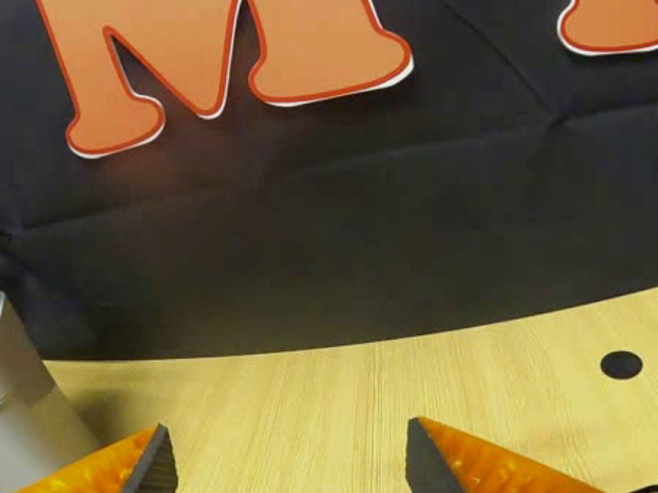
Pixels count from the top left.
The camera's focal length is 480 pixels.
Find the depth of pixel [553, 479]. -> The camera is 101 mm from pixel [553, 479].
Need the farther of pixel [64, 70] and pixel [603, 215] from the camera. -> My answer is pixel [603, 215].
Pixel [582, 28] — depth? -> 382 mm.
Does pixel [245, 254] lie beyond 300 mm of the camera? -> yep
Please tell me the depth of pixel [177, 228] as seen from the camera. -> Roughly 550 mm from the viewpoint.
